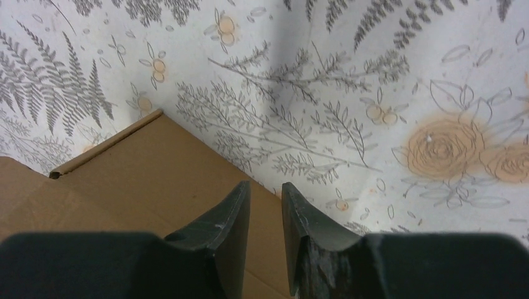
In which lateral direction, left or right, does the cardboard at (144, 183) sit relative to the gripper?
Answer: Left for the cardboard at (144, 183).
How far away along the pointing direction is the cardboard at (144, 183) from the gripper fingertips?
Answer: 0.4 in.
